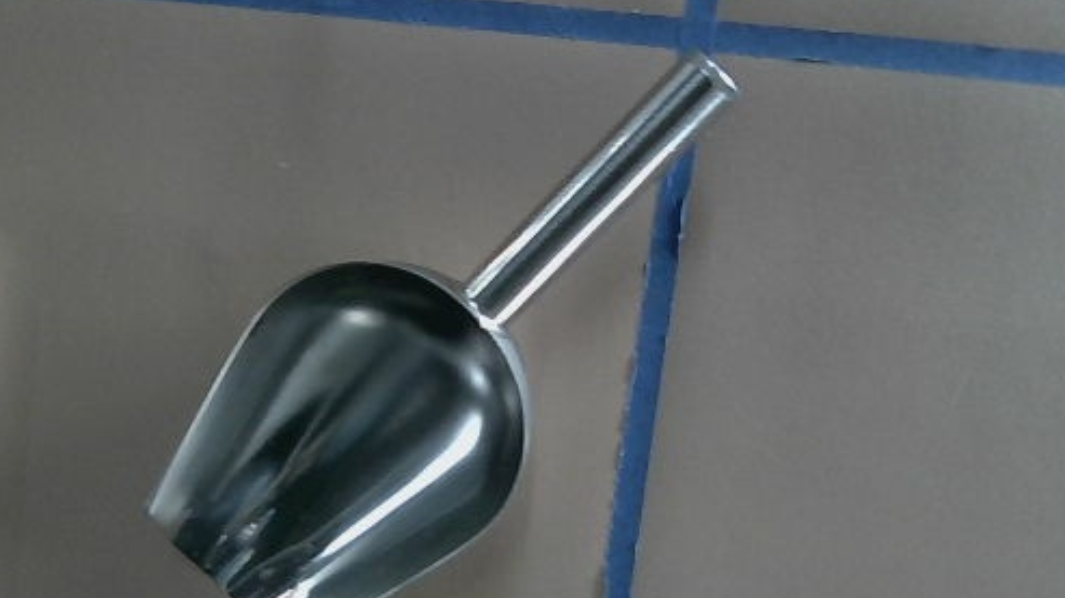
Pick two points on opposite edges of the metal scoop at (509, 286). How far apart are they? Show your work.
Real size ~ 23.3 cm
Edges: (214, 574), (726, 76)
Size in pixels = sqrt((726 - 214)**2 + (574 - 76)**2) = 714 px
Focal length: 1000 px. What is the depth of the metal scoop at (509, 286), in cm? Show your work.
Depth = focal length * real size / size in pixels = 1000 * 23.3 / 714 = 32.6 cm
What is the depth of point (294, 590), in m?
0.34
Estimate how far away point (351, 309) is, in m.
0.31
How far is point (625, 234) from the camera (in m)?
0.33
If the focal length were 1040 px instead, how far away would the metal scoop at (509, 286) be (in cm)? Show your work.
Depth = focal length * real size / size in pixels = 1040 * 23.3 / 714 = 33.9 cm
